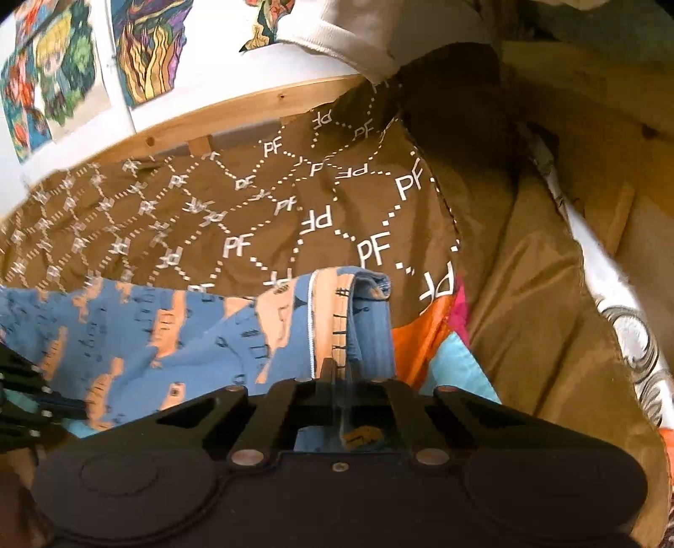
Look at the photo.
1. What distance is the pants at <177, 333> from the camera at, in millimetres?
Measured from the camera, the pants at <177, 333> is 289 mm away.
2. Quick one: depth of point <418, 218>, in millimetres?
The distance between the lens and point <418, 218> is 230 mm.
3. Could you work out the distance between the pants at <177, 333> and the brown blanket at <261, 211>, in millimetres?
Between the pants at <177, 333> and the brown blanket at <261, 211>, the distance is 168 mm.
